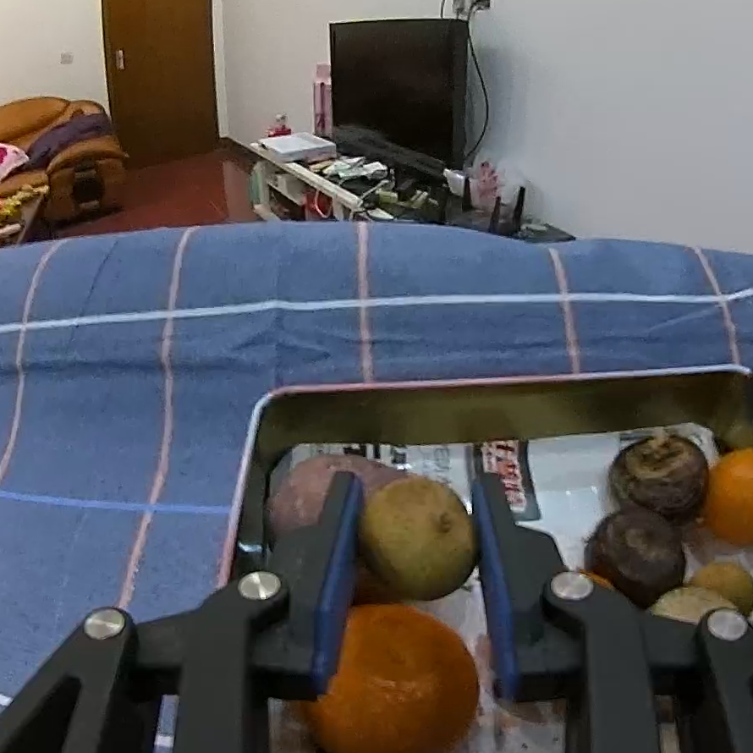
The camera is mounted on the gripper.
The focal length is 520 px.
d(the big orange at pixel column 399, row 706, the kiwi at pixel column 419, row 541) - 4.3 cm.
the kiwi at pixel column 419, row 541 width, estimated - 2.3 cm.
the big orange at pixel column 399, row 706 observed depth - 9.9 cm.
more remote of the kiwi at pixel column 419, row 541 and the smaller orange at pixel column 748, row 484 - The smaller orange.
